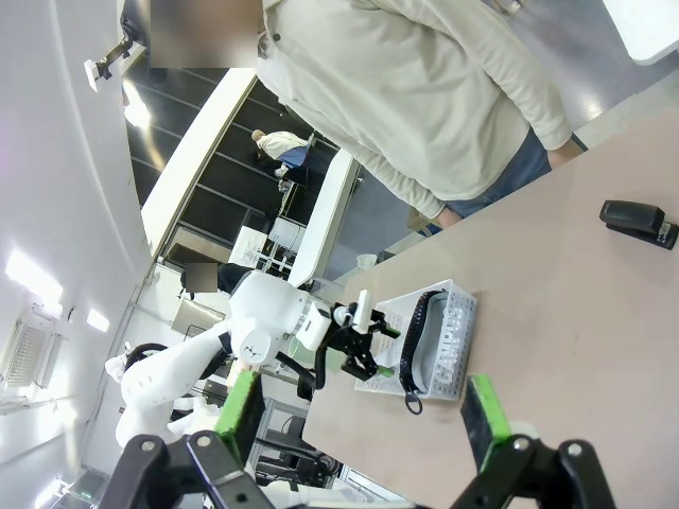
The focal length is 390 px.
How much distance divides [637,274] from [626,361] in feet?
0.342

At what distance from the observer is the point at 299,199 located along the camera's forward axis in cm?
473.1

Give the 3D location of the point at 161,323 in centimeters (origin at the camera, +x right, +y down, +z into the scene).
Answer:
(-246.3, 82.1, 515.6)

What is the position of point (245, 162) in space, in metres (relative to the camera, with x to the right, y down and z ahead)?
(-1.157, -1.373, 4.898)

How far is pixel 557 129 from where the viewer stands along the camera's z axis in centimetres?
53.5

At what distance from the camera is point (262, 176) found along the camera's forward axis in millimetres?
4929

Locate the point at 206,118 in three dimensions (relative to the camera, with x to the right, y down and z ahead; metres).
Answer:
(-1.686, -1.974, 4.703)

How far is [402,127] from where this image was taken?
26.28 inches

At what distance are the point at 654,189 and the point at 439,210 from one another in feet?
1.839

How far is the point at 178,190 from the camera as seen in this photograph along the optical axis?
468.4 cm

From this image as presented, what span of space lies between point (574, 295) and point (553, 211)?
6.17 inches

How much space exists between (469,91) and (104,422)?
18.903ft

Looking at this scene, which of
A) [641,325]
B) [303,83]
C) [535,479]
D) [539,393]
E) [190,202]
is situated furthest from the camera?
[190,202]

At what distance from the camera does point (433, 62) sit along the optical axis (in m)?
0.572

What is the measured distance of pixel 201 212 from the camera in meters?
4.792

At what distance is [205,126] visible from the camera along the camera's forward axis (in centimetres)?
470.6

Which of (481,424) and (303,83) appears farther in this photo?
(303,83)

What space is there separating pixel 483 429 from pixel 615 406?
0.359m

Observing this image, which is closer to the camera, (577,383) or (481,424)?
(481,424)

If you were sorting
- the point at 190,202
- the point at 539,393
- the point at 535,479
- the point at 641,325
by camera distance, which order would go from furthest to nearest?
1. the point at 190,202
2. the point at 539,393
3. the point at 641,325
4. the point at 535,479

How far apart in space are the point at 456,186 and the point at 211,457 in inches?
29.55

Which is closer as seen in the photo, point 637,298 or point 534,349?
point 637,298

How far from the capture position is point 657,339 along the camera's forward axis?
30.3cm
